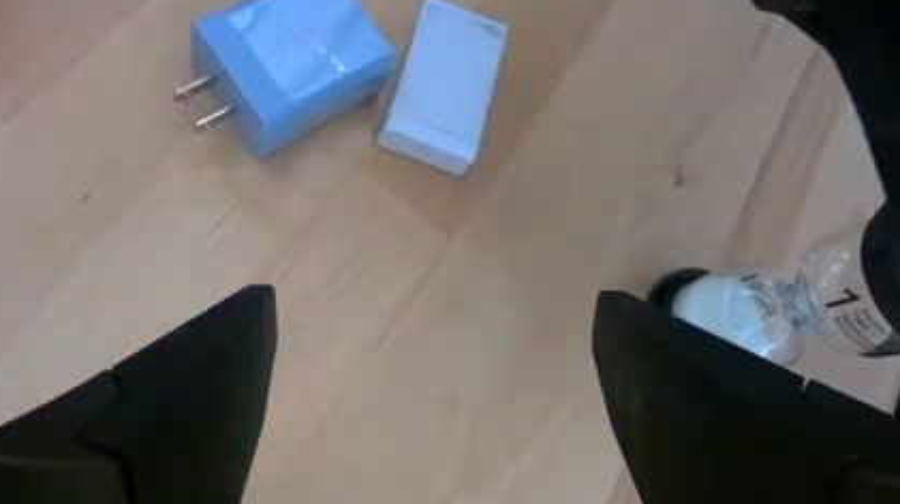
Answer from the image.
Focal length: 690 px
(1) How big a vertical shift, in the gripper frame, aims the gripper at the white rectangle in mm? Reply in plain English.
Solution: Just 7 millimetres up.
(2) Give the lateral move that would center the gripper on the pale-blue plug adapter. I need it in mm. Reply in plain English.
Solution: From here, 36 millimetres to the left.
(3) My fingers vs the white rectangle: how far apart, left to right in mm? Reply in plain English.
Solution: 16 millimetres to the right to line up with the white rectangle.
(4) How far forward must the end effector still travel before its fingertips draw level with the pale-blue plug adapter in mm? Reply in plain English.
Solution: That'd be 133 millimetres.
